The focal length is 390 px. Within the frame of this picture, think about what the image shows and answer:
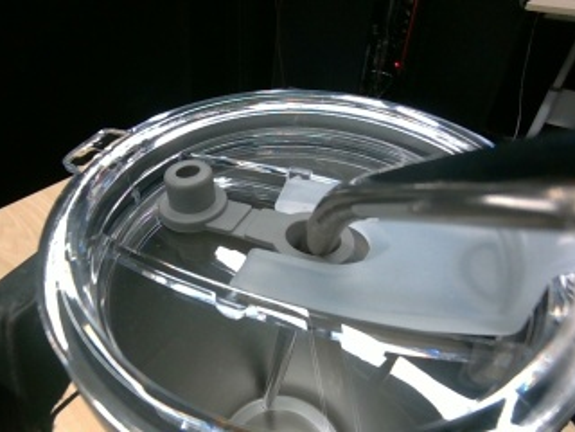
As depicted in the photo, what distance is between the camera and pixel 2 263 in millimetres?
417

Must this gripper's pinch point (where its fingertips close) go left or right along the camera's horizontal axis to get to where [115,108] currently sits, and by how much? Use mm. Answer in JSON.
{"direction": "left", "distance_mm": 617}

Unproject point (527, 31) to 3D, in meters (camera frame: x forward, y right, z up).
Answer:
(1.595, 0.934, 0.721)

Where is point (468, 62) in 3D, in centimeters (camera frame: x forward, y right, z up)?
(169.6, 75.5, 64.6)

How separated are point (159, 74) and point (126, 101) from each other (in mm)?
180

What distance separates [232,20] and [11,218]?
124.0 centimetres

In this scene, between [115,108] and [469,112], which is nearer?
[115,108]

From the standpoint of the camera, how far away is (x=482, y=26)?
1.596 metres

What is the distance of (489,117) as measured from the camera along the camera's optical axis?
1805mm

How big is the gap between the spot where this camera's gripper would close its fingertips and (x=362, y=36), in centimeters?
158.7

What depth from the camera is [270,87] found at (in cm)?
170.3

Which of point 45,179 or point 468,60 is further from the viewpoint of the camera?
point 468,60

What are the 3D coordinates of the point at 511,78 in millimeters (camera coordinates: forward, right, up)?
(1731, 948, 586)

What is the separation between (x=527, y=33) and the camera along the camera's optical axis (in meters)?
1.599

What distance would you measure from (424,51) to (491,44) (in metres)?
0.274

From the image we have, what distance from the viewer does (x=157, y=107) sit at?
4.994 feet

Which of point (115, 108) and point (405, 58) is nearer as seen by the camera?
point (115, 108)

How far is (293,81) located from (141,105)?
0.633 meters

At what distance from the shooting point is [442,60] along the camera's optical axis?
1.762 metres

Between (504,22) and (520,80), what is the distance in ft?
0.947

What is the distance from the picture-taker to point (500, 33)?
5.141 feet

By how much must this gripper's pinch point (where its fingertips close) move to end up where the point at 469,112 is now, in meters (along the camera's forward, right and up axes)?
(1.687, 0.808, 0.469)

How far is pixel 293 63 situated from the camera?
5.263 ft

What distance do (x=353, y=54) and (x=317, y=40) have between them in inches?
5.97
